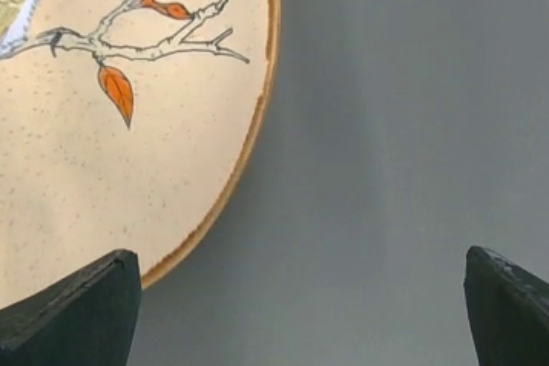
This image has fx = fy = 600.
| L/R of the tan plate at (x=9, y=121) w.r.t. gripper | left |
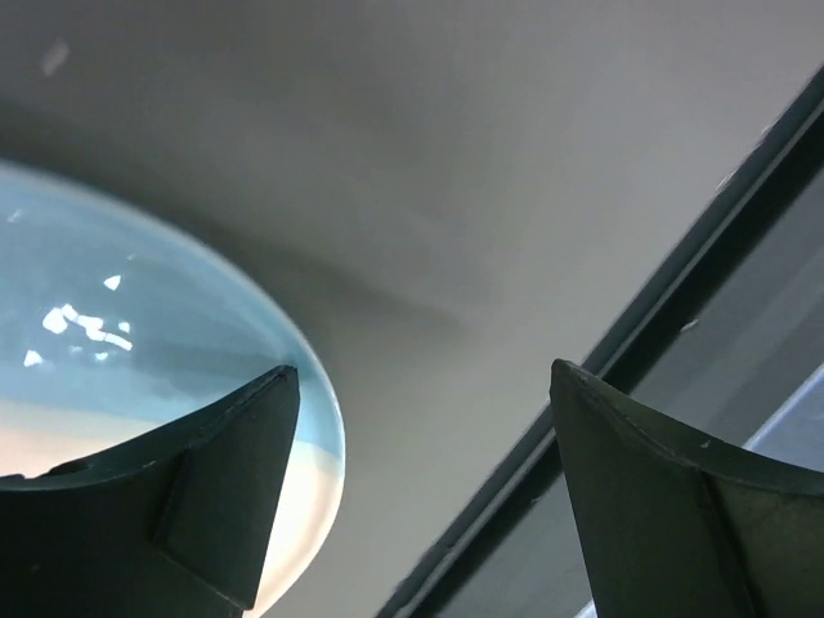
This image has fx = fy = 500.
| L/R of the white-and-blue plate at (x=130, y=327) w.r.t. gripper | left |
